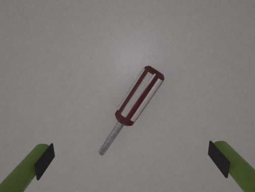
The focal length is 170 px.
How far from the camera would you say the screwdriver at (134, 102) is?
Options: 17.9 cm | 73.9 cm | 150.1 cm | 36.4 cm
17.9 cm
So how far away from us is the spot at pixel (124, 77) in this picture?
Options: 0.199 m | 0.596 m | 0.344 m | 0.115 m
0.199 m
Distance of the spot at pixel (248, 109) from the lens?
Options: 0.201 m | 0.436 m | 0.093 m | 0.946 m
0.201 m
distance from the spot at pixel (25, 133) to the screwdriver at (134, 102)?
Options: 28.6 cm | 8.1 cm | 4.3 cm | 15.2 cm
15.2 cm
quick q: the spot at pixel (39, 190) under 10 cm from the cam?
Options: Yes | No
No
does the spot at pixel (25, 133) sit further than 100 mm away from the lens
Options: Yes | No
Yes
